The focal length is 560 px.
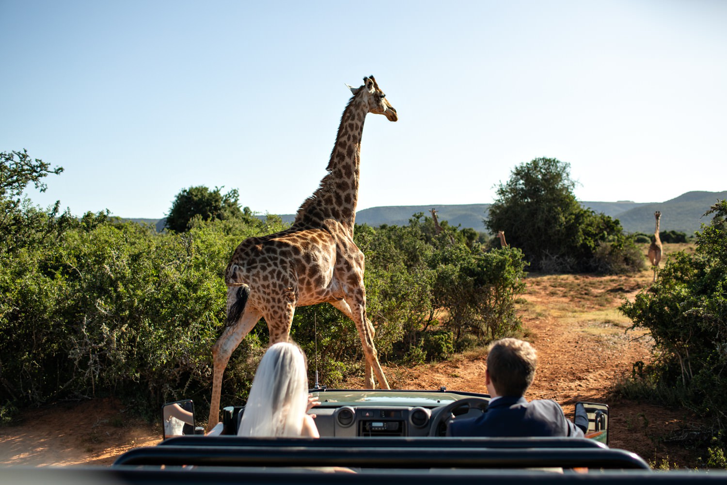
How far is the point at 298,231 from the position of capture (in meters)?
6.55

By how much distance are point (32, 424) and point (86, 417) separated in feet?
1.81

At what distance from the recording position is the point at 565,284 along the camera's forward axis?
19.8 meters

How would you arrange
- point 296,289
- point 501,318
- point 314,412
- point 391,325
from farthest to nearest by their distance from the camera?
point 501,318 → point 391,325 → point 296,289 → point 314,412

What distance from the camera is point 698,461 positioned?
5258 millimetres

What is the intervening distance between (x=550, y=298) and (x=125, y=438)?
13625 mm

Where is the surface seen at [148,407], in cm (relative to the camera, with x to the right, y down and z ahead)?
(-261, 199, 684)

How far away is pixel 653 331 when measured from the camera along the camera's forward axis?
23.4ft

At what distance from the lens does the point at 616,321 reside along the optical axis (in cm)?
1252

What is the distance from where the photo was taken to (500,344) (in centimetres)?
255

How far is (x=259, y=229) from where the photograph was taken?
11.2 m

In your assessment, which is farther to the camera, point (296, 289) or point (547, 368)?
point (547, 368)

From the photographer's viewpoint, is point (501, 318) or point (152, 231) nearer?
point (501, 318)

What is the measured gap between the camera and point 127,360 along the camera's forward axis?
6.50 metres

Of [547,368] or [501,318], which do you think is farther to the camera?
[501,318]

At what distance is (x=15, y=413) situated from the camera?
657 centimetres

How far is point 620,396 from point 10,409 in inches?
297

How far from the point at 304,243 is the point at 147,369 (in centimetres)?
242

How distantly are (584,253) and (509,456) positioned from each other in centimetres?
2503

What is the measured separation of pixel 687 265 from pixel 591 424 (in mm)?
5982

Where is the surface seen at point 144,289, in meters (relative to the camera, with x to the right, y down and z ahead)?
(-2.60, 0.55, 6.68)

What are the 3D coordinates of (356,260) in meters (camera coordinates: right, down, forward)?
(-0.09, 0.22, 6.88)

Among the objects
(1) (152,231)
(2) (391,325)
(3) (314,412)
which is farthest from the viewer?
(1) (152,231)
